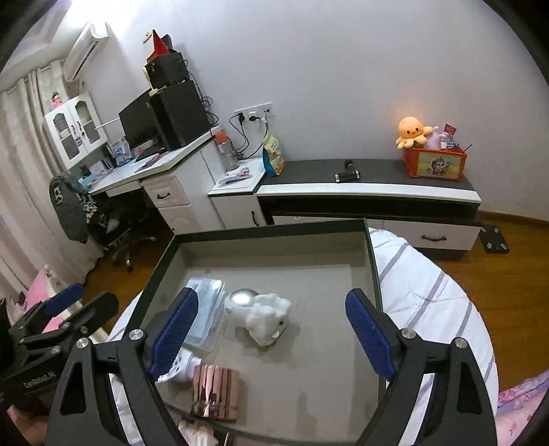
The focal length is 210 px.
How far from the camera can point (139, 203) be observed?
5.208ft

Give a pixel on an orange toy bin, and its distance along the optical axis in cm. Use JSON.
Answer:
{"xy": [433, 161], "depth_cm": 74.6}

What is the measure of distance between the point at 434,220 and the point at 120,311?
205.9 centimetres

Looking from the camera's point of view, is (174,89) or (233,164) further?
(233,164)

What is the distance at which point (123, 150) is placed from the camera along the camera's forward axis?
1587mm

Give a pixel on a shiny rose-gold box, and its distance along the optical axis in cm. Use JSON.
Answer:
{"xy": [216, 388], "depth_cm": 14.9}

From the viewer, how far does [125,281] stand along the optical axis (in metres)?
1.463

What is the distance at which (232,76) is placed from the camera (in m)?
0.965

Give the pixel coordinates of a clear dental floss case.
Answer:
(209, 302)

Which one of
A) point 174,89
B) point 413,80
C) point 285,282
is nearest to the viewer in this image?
point 285,282

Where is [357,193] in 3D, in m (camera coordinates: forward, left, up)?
(0.864, -0.382, 0.183)

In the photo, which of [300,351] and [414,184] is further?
[414,184]

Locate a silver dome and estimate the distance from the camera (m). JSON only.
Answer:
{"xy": [242, 296], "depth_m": 0.209}

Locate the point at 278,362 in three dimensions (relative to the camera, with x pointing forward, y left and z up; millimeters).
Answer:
(192, -8, -131)

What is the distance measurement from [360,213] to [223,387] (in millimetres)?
955

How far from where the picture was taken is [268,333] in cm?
19.6

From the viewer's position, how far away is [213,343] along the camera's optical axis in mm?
223

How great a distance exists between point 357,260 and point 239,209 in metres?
0.984

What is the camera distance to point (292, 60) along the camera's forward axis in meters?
0.819

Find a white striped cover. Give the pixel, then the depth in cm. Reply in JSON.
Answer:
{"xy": [429, 291], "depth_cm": 19.2}

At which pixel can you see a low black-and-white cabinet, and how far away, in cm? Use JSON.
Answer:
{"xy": [370, 188], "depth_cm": 86.2}

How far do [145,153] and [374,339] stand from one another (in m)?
1.765

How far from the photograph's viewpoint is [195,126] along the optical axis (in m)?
1.063
